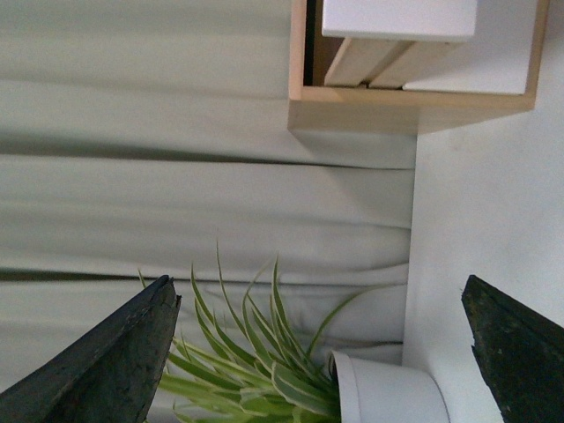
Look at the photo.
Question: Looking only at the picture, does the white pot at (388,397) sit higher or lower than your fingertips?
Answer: lower

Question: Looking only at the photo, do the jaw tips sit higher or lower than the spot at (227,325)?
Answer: higher

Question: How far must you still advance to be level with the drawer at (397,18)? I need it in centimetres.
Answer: 12 cm

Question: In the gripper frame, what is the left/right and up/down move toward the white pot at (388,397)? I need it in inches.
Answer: right: 5 in, down: 14 in

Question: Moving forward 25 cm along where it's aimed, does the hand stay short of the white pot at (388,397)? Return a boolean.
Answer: false

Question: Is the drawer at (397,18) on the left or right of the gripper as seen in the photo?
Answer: right

